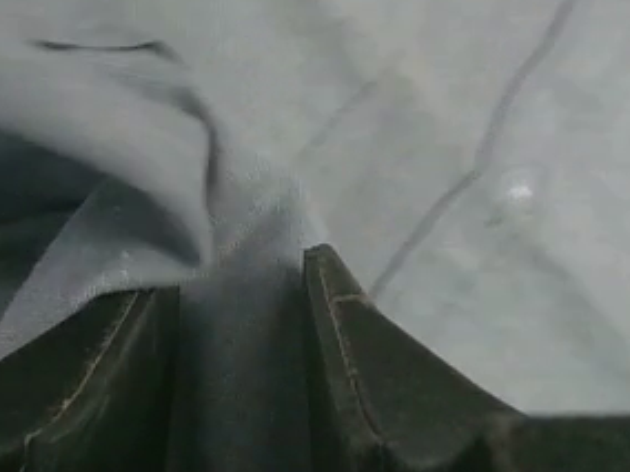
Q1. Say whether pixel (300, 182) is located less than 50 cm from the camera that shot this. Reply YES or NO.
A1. YES

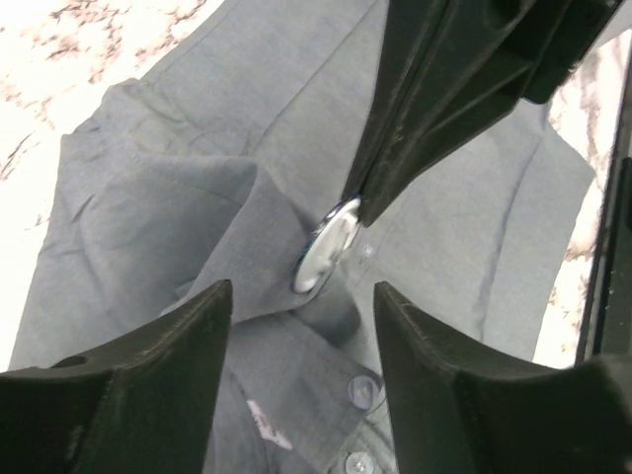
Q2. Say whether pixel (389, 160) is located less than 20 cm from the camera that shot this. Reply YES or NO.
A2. YES

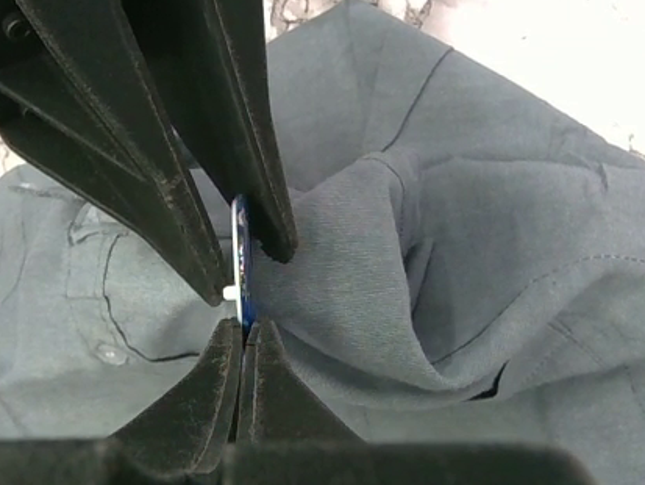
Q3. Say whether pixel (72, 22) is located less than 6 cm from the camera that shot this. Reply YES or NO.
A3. NO

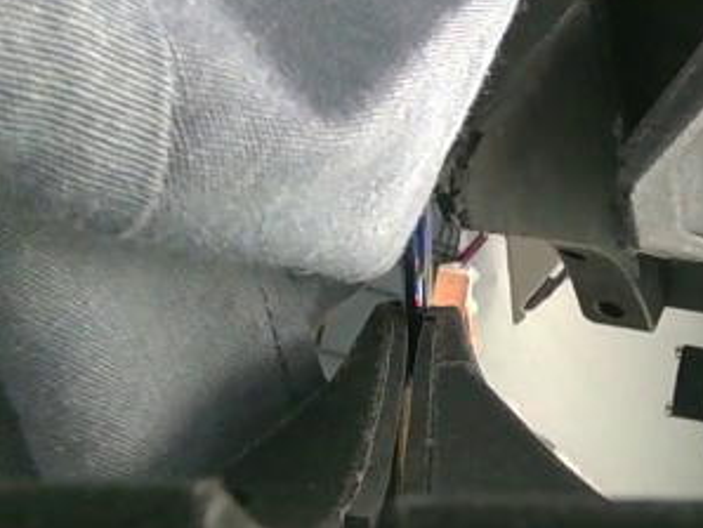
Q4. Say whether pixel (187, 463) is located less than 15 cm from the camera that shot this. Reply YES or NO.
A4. YES

